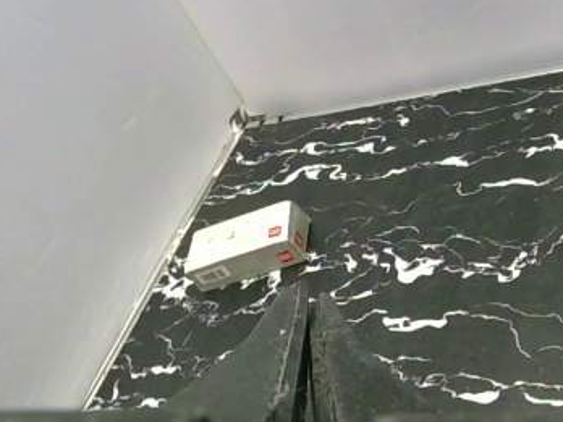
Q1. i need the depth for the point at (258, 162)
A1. 74.3cm

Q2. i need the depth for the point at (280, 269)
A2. 58.9cm

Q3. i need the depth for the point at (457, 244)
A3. 50.6cm

